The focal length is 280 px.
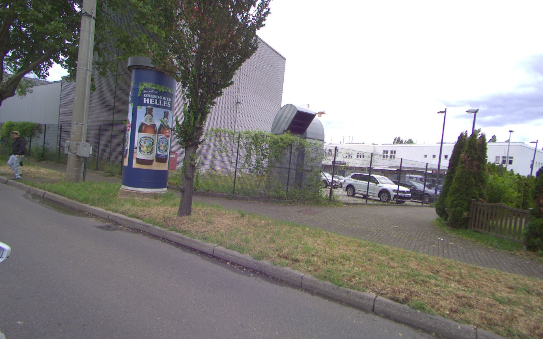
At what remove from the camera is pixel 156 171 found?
28.7ft

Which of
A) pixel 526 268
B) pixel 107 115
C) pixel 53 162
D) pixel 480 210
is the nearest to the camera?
pixel 526 268

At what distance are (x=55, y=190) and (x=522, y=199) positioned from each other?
20.5 meters

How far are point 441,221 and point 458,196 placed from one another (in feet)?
4.63

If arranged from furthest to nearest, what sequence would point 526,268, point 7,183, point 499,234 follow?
point 7,183
point 499,234
point 526,268

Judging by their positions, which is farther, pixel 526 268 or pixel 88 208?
pixel 88 208

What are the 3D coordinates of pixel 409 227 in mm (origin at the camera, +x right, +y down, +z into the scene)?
(4686, 1662, 9574)

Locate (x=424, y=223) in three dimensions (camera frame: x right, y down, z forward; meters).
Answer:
(6.00, 1.74, 10.99)

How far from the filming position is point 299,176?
12295mm

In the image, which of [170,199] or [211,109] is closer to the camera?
[211,109]

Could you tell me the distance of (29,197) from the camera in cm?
852

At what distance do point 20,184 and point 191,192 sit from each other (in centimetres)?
776

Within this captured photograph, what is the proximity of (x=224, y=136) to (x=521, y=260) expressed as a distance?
9.94 m

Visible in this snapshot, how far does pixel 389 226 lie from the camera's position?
940 centimetres

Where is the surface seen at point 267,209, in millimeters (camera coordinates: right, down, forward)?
(-170, 1124, 9987)

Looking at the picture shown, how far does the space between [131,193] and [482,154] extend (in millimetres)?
11601

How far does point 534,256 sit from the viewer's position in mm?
6908

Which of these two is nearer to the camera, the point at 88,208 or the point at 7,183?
the point at 88,208

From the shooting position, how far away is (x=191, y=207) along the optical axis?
21.5 ft

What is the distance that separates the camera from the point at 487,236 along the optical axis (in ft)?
27.4

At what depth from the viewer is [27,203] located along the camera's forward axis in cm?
756

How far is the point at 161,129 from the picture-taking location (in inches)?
344

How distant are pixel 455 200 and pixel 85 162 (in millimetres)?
13733
